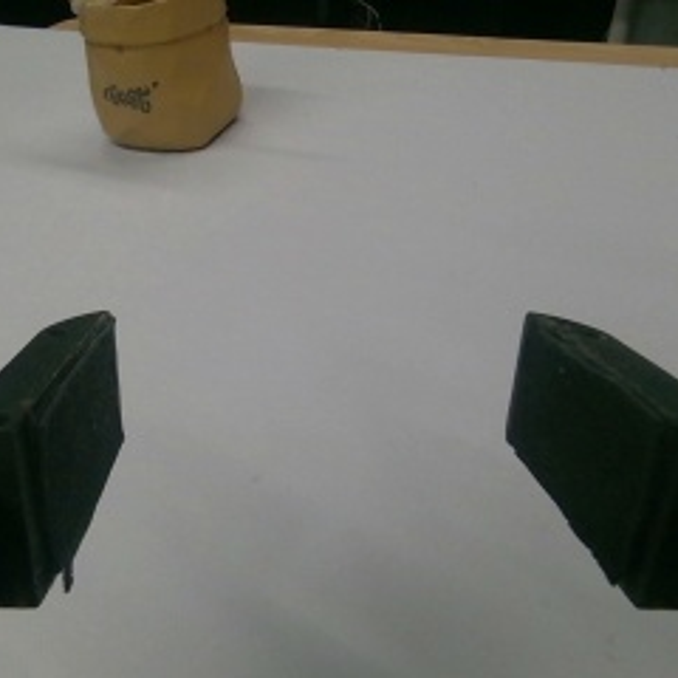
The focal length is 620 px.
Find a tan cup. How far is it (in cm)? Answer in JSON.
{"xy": [165, 88], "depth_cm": 31.2}
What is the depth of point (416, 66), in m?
0.39
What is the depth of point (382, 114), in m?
0.34
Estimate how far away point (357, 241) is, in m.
0.25
